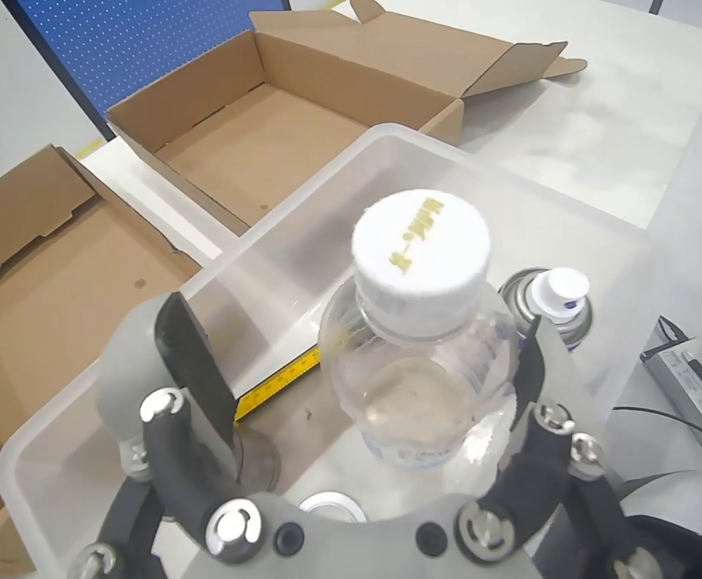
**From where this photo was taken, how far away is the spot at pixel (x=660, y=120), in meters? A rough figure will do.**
0.35 meters.

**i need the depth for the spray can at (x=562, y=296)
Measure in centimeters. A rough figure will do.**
About 14 centimeters.

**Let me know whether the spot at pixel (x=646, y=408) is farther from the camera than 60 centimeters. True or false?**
True.

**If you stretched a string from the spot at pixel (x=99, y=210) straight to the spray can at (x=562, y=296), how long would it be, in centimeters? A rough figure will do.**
45 centimeters

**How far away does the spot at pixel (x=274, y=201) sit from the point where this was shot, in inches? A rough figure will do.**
It's roughly 14 inches from the lens.

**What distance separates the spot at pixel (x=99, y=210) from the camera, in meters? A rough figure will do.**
Approximately 0.38 meters.

